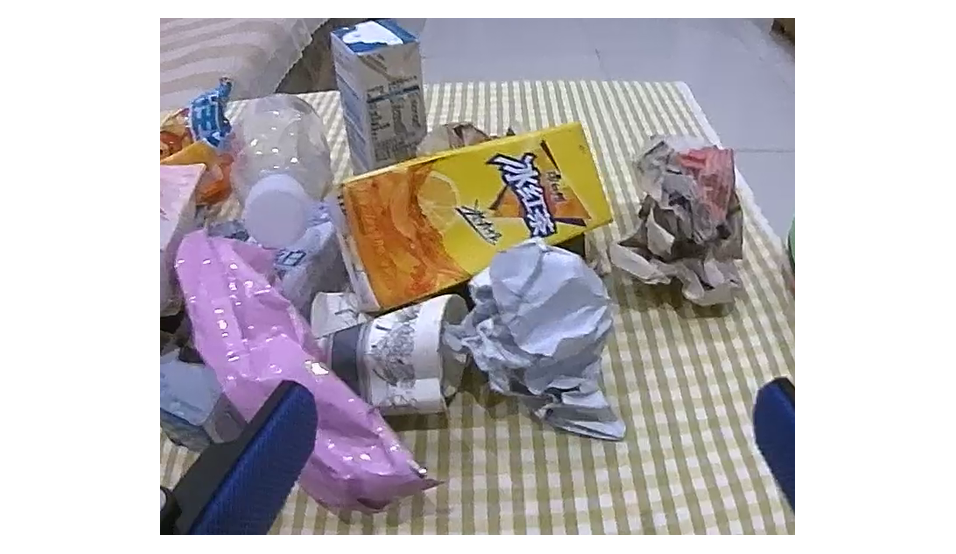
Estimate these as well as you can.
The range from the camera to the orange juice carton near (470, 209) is 229 mm.
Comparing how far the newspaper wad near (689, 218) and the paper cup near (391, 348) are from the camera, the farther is the newspaper wad.
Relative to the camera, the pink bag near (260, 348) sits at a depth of 168 mm.
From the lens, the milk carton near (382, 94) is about 269 mm away.
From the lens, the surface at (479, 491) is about 202 mm away.
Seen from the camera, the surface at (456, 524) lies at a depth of 192 mm.
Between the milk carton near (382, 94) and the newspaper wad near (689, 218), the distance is 168 mm.
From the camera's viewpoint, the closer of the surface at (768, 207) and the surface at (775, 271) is the surface at (775, 271).
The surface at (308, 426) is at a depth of 110 mm.
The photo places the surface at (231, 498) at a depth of 77 mm.
